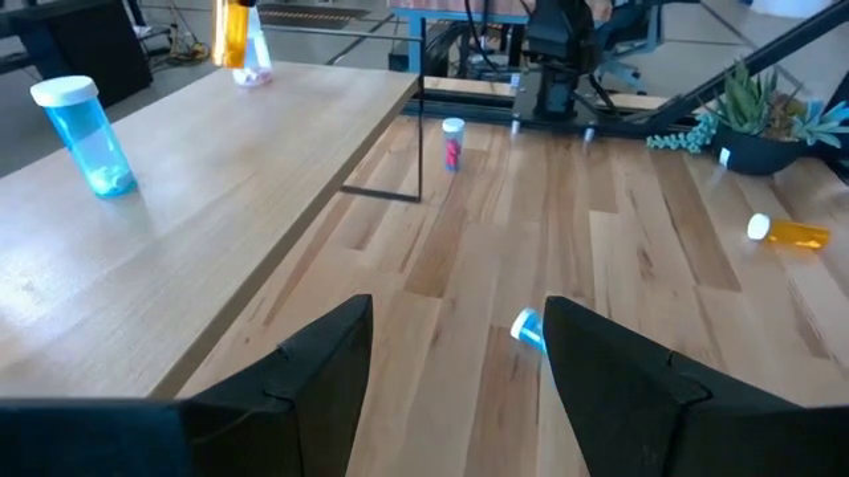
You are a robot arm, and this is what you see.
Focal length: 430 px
Q1. Of the light blue bottle at [63, 94] and the yellow bottle at [228, 57], is the light blue bottle at [63, 94] the one that isn't nearer the camera?
A1. No.

Q2. After rotating the frame by 180°, which direction from the yellow bottle at [228, 57], right or left, would you look to find the light blue bottle at [63, 94]?
A2. Right.

Q3. To place a cup beside the yellow bottle at [228, 57] on the side away from the light blue bottle at [63, 94], should it go right or left of the yellow bottle at [228, 57] in the image?
A3. Right.

Q4. Flicking between left and right images of a stereo camera here, which would appear to jump more: the light blue bottle at [63, 94] or the yellow bottle at [228, 57]?
A4. The light blue bottle.

